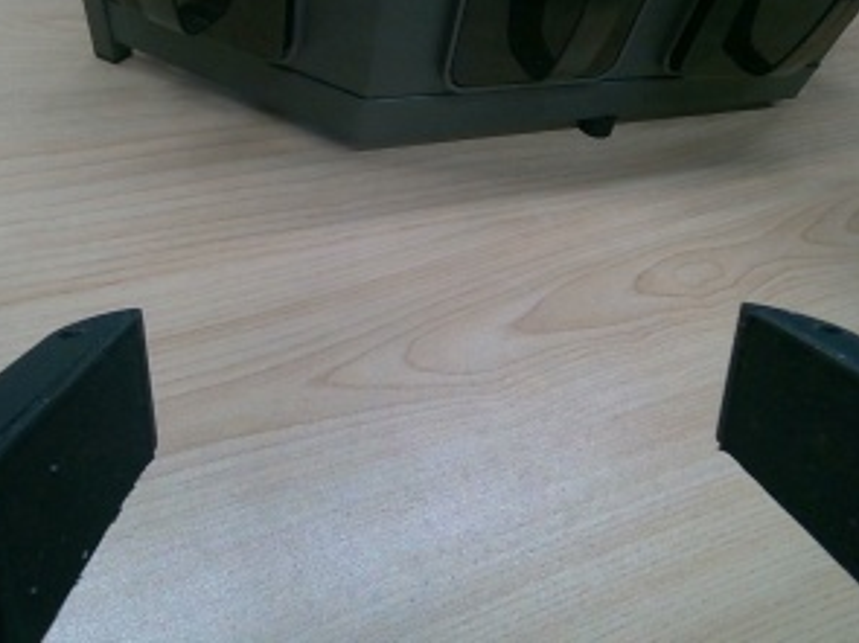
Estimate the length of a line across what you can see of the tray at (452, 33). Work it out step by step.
Physical size ~ 31.6 cm
Opposite edges: (91, 46), (831, 46)
Size in pixels = 831 - 91 = 740 px
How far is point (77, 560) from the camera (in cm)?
7.4
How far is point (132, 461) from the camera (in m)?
0.087
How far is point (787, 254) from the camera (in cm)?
24.2
